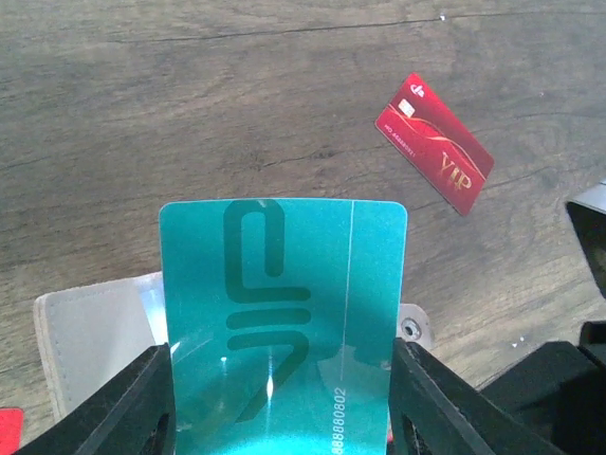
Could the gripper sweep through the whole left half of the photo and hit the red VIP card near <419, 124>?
no

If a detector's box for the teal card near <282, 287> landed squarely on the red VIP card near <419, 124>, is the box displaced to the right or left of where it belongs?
right

